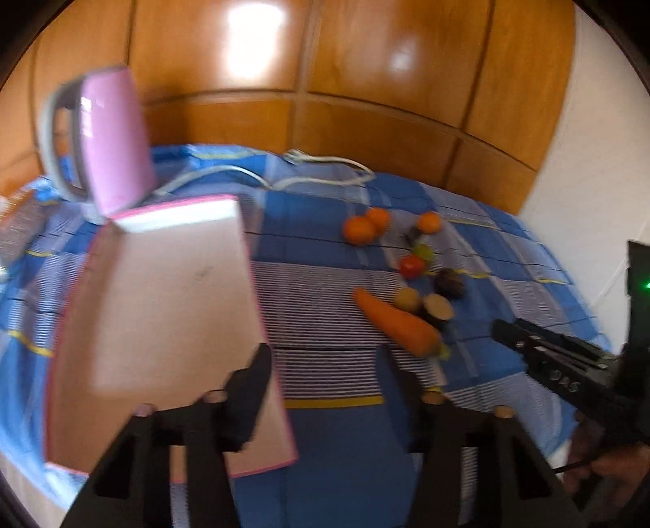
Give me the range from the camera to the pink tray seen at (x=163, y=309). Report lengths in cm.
about 19.3 cm
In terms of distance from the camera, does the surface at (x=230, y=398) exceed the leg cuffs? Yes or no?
No leg cuffs in view, so I can't say.
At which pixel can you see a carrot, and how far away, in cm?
(x=396, y=327), 21.0 cm
